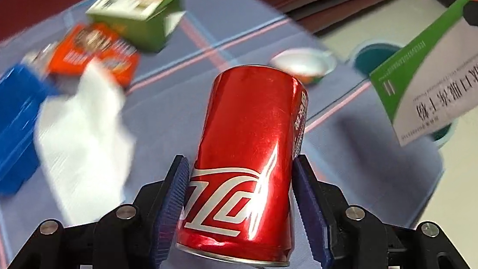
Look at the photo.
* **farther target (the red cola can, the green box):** The green box.
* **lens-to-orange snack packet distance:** 0.274 meters.
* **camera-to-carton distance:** 0.144 meters.
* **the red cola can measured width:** 0.042 meters.
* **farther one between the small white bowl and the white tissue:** The small white bowl.
